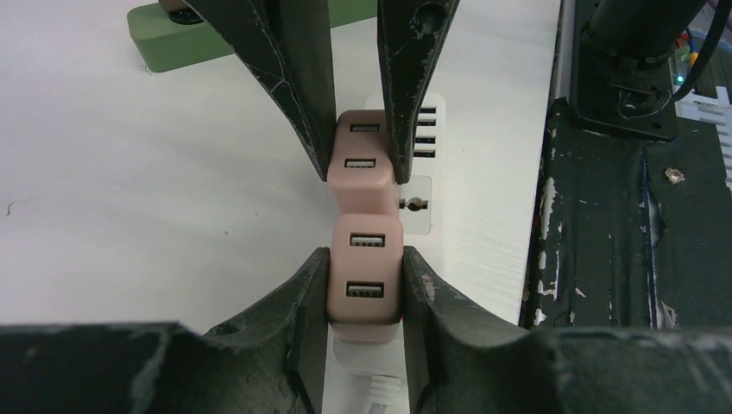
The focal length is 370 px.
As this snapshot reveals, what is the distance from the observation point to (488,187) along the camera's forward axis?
241 millimetres

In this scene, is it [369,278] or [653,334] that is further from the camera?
[369,278]

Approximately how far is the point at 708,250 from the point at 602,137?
94 millimetres

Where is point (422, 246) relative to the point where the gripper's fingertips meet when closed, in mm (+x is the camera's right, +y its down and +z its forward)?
(27, 0, 36)

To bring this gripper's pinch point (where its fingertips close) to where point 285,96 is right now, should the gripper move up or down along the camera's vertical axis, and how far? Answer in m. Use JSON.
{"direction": "up", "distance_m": 0.054}

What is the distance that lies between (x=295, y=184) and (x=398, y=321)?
14.2cm

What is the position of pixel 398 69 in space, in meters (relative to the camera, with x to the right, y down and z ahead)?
(0.007, -0.039, 0.105)

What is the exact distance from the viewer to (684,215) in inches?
8.92

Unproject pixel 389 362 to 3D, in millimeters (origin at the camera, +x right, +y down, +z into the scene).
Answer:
(8, 71, 171)

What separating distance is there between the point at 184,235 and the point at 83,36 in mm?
232

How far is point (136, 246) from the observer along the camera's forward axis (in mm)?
215

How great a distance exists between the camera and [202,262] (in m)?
0.211

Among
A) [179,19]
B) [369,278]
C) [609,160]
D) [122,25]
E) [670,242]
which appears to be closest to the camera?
[369,278]

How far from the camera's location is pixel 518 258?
0.215m

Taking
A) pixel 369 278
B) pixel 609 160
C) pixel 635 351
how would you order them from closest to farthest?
1. pixel 635 351
2. pixel 369 278
3. pixel 609 160

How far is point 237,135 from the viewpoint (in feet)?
0.853

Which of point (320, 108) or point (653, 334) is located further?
point (320, 108)

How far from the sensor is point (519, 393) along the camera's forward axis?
3.6cm

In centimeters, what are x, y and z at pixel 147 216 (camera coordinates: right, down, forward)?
(-13.7, 0.5, 22.6)

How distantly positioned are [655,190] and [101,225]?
344mm

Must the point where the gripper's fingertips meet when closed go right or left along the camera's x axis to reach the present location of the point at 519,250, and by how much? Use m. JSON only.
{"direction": "right", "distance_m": 0.088}

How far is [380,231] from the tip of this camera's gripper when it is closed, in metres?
0.019

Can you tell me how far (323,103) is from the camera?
13.6cm

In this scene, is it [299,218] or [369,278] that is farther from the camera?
[299,218]

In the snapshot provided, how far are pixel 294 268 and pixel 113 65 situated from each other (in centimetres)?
23.8

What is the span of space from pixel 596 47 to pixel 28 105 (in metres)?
0.433

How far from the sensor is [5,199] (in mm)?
230
